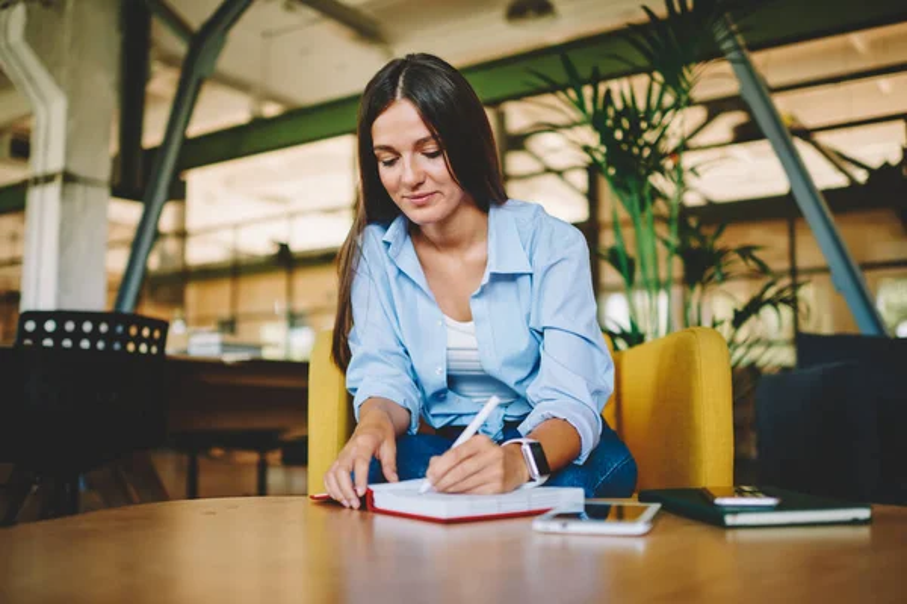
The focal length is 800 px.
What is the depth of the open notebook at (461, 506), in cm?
96.0
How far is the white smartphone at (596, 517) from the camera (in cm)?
83.5
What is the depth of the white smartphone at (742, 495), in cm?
90.8
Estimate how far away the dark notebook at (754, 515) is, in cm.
88.0
